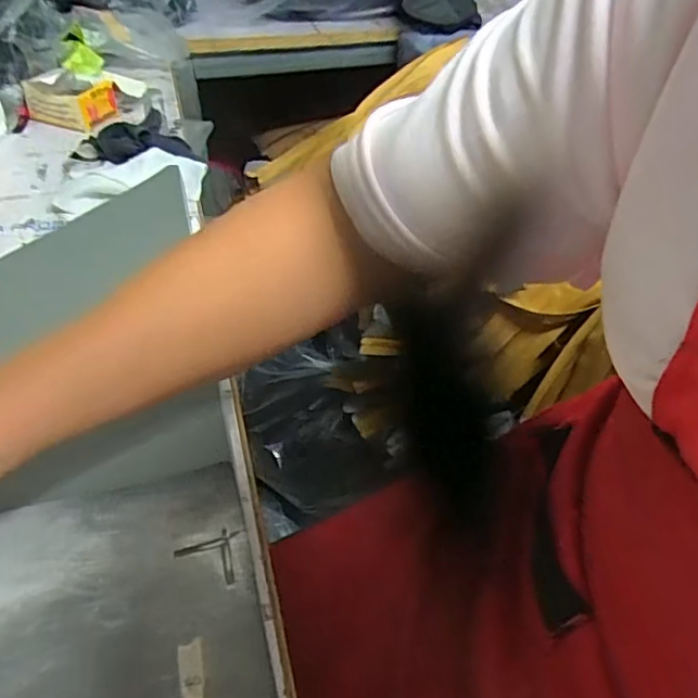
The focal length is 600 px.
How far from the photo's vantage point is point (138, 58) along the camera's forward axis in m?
0.90

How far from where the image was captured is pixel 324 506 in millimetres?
859

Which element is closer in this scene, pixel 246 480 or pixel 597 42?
pixel 597 42

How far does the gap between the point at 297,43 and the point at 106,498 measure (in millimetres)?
1039

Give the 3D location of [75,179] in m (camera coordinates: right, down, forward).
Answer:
(-0.286, -0.177, 0.638)

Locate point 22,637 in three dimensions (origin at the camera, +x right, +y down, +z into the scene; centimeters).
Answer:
(-14.8, 13.1, 27.2)

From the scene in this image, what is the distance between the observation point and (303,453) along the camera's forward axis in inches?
30.54

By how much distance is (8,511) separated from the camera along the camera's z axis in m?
0.32

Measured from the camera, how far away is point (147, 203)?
58.0cm

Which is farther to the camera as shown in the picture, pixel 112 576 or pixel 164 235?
pixel 164 235

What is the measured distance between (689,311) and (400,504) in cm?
26.1

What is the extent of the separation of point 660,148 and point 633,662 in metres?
0.21

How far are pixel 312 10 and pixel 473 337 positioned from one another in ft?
2.65

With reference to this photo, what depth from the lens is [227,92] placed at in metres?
1.17

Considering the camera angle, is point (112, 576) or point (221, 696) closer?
point (221, 696)

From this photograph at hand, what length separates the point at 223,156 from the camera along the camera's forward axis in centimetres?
142.5

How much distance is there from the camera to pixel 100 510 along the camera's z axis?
32.0 cm

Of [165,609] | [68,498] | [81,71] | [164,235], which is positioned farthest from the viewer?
[81,71]

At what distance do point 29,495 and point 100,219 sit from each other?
0.969 feet

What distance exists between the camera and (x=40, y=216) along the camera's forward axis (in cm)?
61.7

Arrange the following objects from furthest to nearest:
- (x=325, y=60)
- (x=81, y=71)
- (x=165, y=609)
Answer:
(x=325, y=60) > (x=81, y=71) > (x=165, y=609)

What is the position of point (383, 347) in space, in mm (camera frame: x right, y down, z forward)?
(39, -1, 680)

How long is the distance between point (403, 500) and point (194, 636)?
0.19 metres
